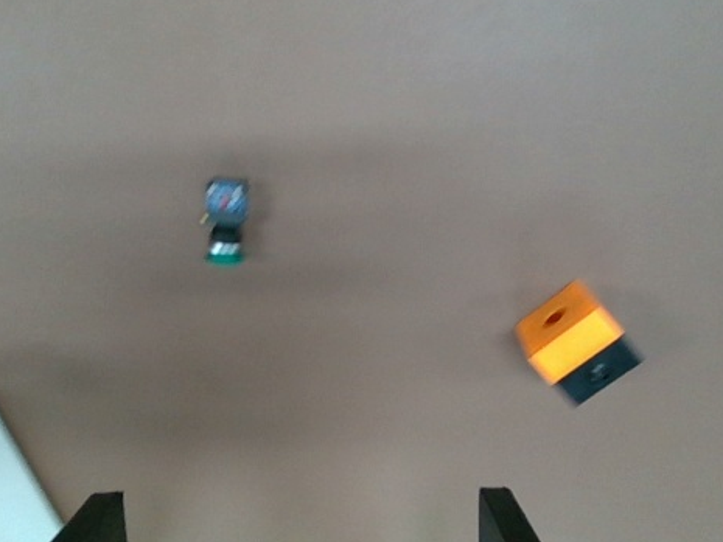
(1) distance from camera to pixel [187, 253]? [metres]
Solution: 0.596 metres.
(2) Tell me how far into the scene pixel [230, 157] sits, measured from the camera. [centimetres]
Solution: 56.3 centimetres.
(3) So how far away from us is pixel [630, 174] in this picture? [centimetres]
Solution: 54.1 centimetres.
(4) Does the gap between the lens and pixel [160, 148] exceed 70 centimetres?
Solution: No.
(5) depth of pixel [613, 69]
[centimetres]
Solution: 51.5 centimetres.
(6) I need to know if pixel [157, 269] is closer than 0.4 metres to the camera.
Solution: No.
